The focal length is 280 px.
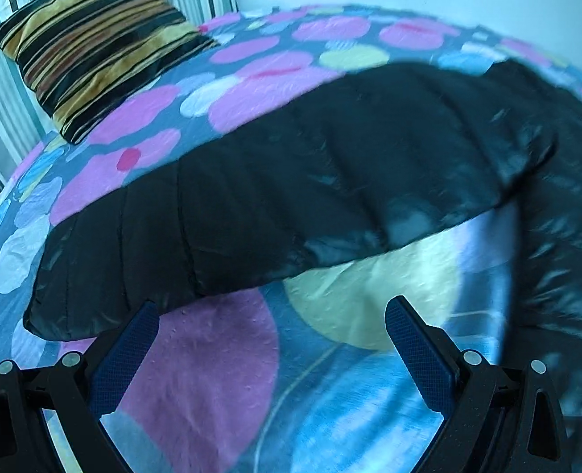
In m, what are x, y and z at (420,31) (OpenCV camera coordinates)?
(0.248, -0.371, 0.361)

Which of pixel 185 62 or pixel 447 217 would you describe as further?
pixel 185 62

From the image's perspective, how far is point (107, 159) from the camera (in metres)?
0.26

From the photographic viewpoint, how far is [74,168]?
27.0 centimetres

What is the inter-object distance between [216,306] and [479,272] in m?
0.14

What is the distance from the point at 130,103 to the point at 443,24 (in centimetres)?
65.7

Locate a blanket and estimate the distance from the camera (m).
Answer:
(206, 382), 0.114 m

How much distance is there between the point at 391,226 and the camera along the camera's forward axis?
14.8 cm

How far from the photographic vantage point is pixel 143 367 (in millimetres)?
121

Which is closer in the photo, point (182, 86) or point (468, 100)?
point (468, 100)

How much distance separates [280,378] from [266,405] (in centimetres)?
1.4

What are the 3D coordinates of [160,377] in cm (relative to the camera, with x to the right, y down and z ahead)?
(-6.6, 7.4, 11.7)

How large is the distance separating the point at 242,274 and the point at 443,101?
17.9cm

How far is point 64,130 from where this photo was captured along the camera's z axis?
35.2 cm

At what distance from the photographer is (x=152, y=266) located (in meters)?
0.14

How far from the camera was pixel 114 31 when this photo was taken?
0.35m

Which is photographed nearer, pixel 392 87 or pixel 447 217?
pixel 447 217

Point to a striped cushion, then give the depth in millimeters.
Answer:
(99, 38), 337 millimeters

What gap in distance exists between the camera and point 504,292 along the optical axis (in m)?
0.11
